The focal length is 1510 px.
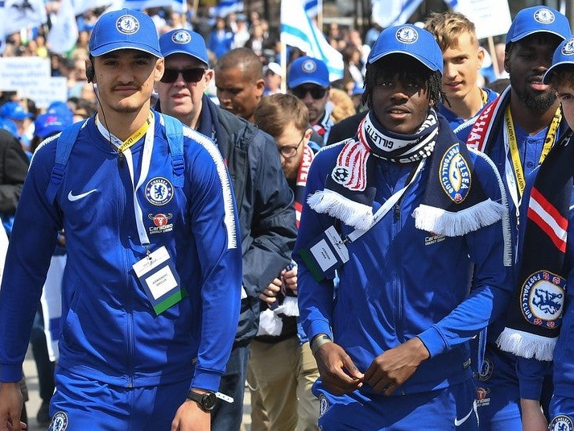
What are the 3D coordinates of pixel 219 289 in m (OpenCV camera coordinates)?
(-0.22, 0.24, 4.95)

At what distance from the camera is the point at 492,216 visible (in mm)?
5046

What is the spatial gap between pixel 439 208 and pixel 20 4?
16.2 metres

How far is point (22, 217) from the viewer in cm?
509

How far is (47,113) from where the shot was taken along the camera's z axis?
11.6m

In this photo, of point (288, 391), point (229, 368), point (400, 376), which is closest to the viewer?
point (400, 376)

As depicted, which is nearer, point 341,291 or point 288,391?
point 341,291

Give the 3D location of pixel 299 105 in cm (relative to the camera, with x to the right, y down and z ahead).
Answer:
(6, -54, 744)

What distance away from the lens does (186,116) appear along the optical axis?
6463 mm

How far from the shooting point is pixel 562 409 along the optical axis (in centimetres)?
485

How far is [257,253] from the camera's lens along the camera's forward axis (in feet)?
20.9

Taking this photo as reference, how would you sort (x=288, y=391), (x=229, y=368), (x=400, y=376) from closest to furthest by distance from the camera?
1. (x=400, y=376)
2. (x=229, y=368)
3. (x=288, y=391)

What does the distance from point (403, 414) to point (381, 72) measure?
115cm

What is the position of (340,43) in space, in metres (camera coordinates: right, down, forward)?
(1.04, -3.37, 29.63)

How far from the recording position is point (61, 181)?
5.02 m

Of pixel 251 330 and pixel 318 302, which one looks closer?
pixel 318 302

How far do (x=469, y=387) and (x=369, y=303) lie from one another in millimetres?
474

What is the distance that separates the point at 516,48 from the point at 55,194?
2.08 m

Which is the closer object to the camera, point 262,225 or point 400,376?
point 400,376

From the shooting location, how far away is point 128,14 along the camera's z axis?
502 centimetres

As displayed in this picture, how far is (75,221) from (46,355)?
5.03 m

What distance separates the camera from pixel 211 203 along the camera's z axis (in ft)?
16.4

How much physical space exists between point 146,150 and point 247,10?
148 feet
